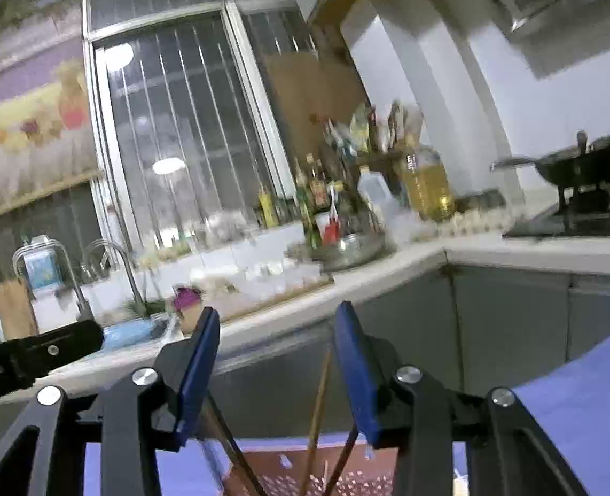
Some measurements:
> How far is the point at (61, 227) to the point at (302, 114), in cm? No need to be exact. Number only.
113
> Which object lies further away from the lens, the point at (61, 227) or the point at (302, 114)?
point at (302, 114)
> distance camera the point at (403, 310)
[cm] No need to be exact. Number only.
80
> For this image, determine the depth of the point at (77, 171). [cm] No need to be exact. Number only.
106
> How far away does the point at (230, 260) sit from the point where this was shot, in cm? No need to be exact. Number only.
117
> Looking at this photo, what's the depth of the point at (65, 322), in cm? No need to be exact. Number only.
98
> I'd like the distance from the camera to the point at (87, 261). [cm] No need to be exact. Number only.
98
